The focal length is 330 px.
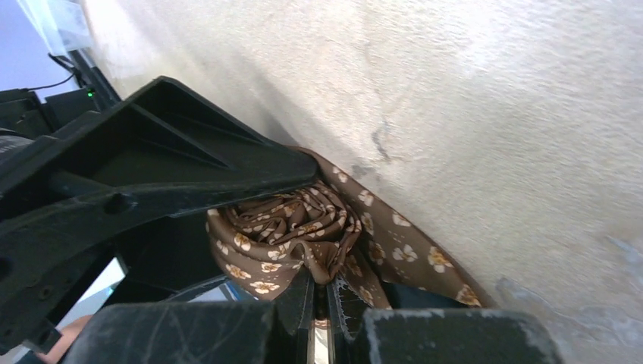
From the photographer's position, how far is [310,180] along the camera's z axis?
0.147m

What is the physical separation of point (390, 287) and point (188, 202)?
0.090 m

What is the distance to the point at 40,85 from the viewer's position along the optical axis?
67.8 centimetres

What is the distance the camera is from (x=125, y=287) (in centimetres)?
15.9

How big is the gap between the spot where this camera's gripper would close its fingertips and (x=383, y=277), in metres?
0.029

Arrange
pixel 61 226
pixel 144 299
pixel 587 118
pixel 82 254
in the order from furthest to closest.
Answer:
pixel 144 299, pixel 82 254, pixel 61 226, pixel 587 118

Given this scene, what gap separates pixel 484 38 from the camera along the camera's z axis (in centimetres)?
8.0

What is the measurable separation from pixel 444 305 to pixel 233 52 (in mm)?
155

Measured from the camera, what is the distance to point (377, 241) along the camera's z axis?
0.469ft

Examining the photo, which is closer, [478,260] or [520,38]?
[520,38]

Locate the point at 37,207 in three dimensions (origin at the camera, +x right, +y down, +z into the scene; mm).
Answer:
(-90, 7, 101)

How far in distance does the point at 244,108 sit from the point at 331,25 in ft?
0.295

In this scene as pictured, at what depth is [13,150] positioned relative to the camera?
12.7 cm

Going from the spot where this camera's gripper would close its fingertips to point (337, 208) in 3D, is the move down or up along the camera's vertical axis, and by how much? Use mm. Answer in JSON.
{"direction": "up", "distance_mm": 26}

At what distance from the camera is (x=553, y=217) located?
8.7 centimetres

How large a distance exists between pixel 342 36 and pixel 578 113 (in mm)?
74

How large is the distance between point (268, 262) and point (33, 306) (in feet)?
0.280

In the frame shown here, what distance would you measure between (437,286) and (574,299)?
0.045m

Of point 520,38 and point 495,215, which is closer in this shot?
point 520,38

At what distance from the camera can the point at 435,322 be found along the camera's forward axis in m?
0.032

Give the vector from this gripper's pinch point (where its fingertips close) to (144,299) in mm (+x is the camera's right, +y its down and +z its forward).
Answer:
(-85, 18, 10)

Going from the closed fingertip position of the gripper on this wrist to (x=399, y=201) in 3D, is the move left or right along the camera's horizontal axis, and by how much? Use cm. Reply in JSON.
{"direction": "right", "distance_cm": 3.1}

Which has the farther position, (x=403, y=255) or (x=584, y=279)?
(x=403, y=255)

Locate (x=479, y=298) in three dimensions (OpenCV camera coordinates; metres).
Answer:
(0.056, 0.041, 0.120)

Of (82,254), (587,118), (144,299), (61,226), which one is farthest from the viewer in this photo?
(144,299)

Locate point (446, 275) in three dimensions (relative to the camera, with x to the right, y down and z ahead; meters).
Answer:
(0.044, 0.033, 0.122)

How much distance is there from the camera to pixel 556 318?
10.0 centimetres
